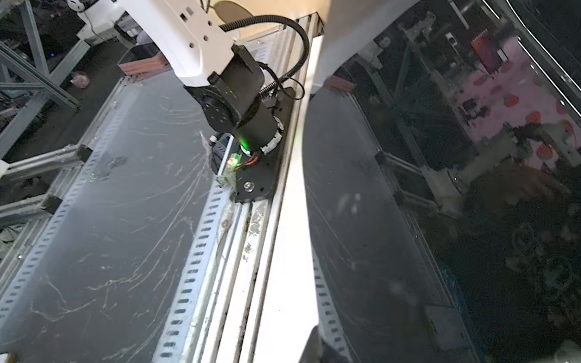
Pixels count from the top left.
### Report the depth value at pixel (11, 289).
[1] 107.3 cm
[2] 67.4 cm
2

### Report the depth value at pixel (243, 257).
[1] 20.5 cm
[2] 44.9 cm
2

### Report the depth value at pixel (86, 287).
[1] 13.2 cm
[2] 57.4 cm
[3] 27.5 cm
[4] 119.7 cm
2

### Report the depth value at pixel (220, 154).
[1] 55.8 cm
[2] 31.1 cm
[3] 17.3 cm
1

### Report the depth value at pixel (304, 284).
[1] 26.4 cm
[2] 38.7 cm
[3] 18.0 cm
2

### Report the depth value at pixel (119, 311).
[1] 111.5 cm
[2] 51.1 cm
2

